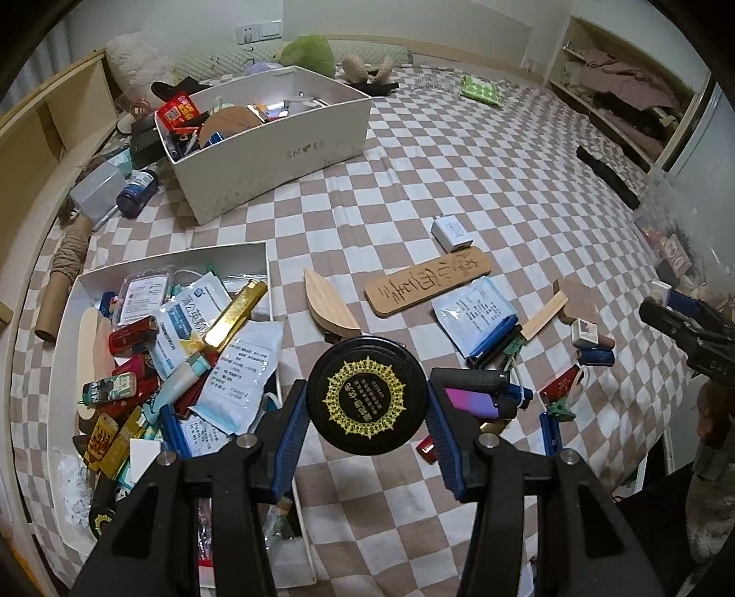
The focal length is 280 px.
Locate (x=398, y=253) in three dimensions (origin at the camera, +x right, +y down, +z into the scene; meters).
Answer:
(0.040, -0.075, 0.337)

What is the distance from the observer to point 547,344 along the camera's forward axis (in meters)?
0.297

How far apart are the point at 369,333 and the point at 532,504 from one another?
256 millimetres

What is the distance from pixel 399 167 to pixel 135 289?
0.423 meters

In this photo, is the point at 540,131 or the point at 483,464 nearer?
the point at 483,464

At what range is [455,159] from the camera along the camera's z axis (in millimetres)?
455

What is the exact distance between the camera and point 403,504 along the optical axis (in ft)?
0.673

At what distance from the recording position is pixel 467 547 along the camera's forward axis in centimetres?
18.2

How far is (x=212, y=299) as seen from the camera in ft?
0.773

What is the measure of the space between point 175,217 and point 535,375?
52.6cm

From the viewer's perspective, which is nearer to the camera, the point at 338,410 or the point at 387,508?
the point at 338,410

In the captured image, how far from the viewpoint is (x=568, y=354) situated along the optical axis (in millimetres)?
294

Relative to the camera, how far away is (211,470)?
6.6 centimetres

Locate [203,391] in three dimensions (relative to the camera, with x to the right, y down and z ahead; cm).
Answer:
(-13.2, 6.3, 19.7)

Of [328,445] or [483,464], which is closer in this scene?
[483,464]

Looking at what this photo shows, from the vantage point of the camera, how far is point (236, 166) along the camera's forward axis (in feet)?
0.989

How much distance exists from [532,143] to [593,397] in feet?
2.155

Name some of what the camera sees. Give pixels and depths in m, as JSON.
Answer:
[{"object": "deeper white shoebox", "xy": [284, 150], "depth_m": 0.333}, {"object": "checkered bedsheet", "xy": [459, 183], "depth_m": 0.420}, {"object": "shallow white tray", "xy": [262, 256], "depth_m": 0.278}, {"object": "round black tin", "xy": [368, 395], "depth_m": 0.103}]
